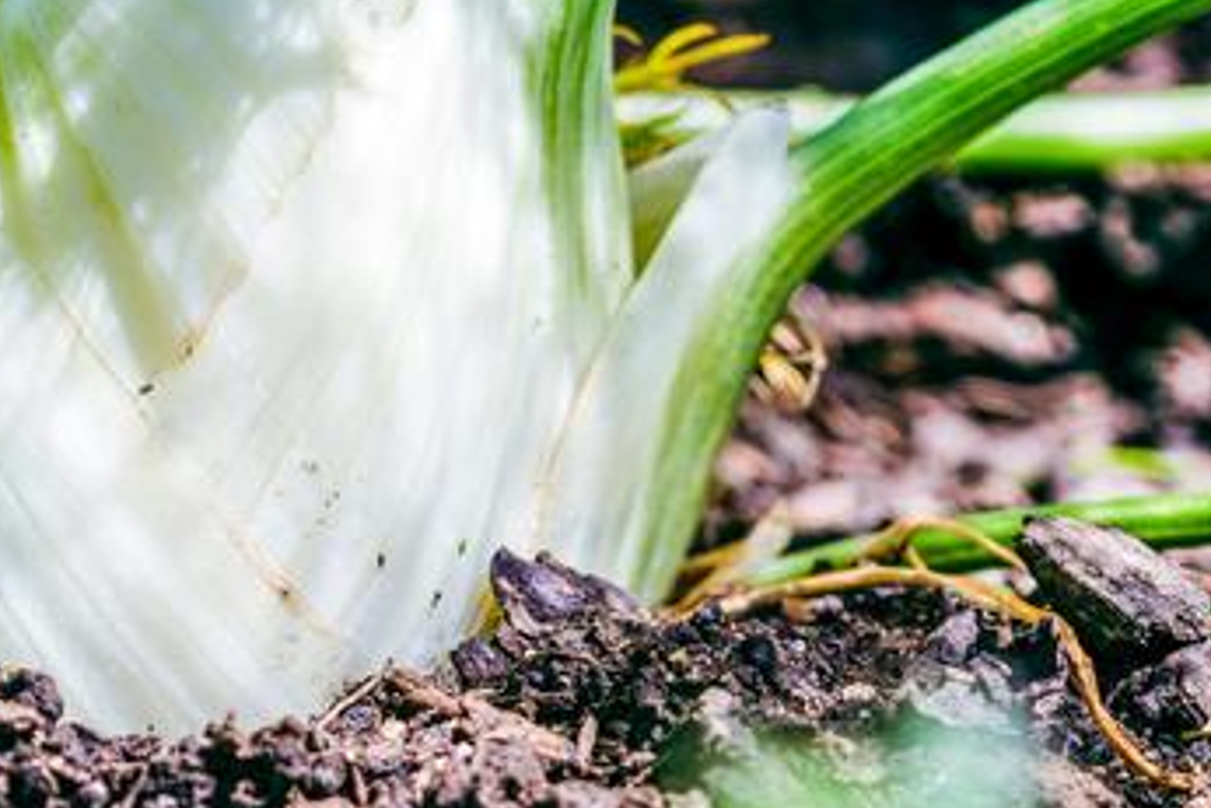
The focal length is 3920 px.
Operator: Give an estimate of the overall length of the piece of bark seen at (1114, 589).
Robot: 0.018 m
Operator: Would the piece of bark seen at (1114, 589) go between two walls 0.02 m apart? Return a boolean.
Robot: true
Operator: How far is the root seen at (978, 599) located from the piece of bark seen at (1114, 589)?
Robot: 0.014 m
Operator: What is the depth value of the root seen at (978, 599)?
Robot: 0.350 m
